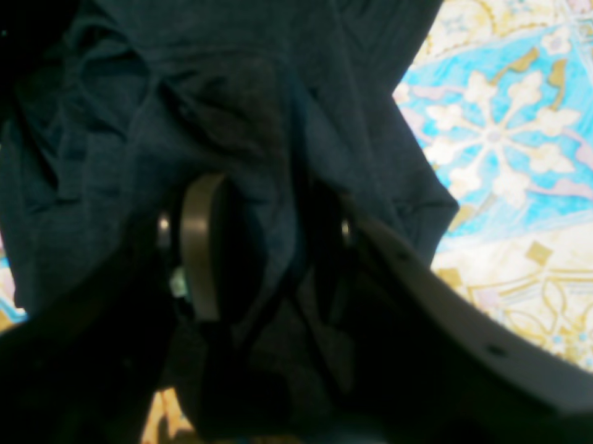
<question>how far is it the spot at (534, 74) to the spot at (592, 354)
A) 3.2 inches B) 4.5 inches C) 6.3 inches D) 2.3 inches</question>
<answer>B)</answer>
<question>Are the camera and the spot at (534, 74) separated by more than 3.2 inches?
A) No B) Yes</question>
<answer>B)</answer>
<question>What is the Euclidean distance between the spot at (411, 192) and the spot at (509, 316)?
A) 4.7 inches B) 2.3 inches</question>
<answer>B)</answer>
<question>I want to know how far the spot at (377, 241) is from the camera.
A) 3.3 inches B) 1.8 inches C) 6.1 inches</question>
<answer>A)</answer>
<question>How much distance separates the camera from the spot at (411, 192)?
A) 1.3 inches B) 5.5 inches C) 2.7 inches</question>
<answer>B)</answer>
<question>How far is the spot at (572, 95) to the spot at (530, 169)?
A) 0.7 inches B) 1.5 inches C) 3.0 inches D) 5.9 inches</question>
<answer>B)</answer>
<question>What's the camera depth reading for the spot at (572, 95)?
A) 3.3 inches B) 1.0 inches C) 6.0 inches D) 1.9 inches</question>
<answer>C)</answer>
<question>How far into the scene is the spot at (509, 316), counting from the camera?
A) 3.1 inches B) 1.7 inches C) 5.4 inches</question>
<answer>C)</answer>
